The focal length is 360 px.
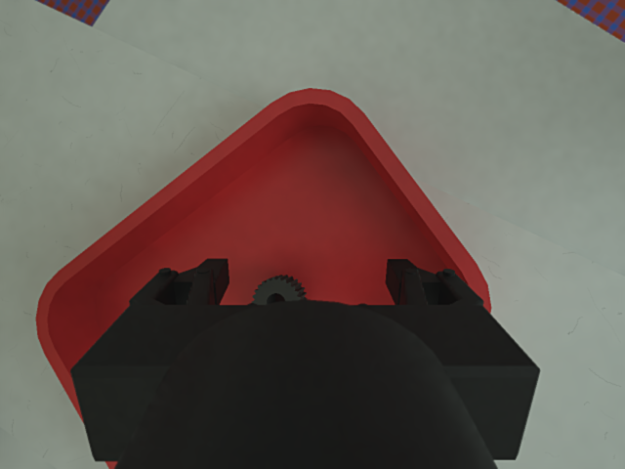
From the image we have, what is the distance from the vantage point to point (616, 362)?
0.187 meters

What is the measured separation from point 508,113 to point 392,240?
9.6cm

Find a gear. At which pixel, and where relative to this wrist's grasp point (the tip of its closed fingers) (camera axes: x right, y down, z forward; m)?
[279,287], offset (-0.016, 0.013, 0.035)

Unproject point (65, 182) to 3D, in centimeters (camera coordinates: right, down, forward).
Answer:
(-17.1, -3.6, 24.6)

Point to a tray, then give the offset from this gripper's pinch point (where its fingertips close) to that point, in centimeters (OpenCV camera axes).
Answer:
[265, 225], offset (-2.7, -2.3, 5.6)

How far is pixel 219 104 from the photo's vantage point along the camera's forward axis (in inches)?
8.95

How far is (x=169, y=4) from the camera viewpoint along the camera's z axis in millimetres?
236

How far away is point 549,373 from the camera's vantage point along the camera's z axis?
0.631 feet

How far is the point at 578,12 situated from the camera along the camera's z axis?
0.780 meters

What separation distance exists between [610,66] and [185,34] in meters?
0.252

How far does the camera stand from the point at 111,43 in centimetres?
24.1

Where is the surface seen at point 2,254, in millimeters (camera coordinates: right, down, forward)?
(-221, 14, 254)

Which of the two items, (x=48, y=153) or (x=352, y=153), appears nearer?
(x=352, y=153)

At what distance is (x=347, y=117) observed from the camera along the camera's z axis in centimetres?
17.5

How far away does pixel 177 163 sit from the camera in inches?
9.12

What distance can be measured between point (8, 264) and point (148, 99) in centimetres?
15.6

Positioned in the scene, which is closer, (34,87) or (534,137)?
(534,137)

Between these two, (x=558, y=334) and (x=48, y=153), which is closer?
(x=558, y=334)

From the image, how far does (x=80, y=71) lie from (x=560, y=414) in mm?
364
